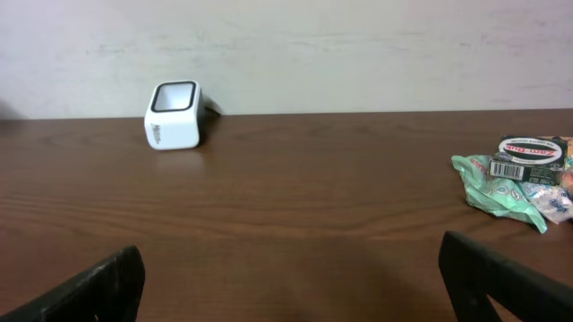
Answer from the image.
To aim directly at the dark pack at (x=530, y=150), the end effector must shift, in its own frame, down.
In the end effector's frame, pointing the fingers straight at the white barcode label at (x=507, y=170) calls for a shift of 25.6 centimeters right and 7.8 centimeters down.
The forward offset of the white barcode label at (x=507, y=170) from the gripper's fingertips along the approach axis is 22.7 centimeters.
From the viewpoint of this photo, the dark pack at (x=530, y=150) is 33.3 centimeters away.
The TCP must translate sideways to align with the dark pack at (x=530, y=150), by 28.4 centimeters right.
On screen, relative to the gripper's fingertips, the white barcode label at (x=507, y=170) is higher.
